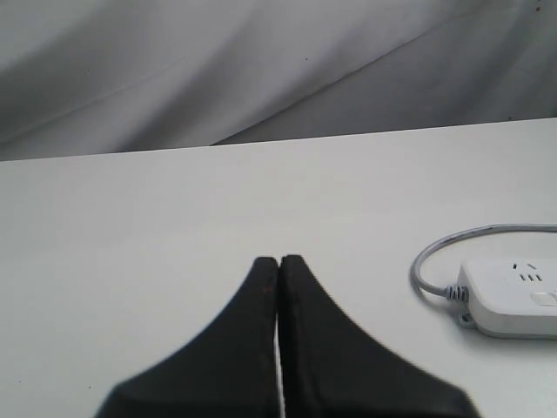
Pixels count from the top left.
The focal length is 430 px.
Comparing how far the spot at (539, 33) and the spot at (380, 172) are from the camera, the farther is the spot at (539, 33).
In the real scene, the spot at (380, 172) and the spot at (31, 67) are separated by 0.692 metres, point to point.
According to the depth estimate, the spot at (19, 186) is 0.614 metres from the camera.
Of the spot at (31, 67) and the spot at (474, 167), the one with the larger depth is the spot at (31, 67).
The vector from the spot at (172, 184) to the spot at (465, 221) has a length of 0.375 metres.
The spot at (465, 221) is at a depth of 0.477 metres.
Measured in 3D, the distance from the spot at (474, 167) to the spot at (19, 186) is 0.636 metres.
